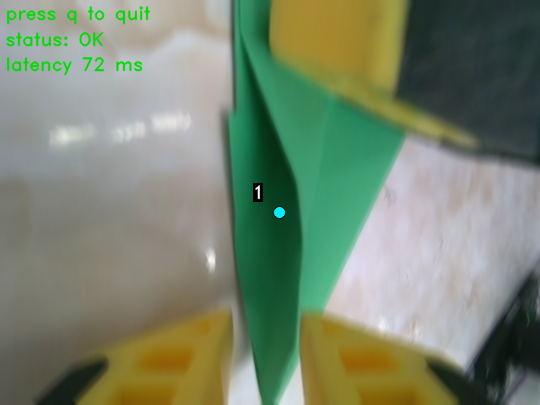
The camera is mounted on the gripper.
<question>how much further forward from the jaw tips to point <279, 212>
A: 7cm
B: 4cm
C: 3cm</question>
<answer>C</answer>
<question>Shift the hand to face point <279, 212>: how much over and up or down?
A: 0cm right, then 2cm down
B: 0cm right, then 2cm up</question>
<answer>B</answer>
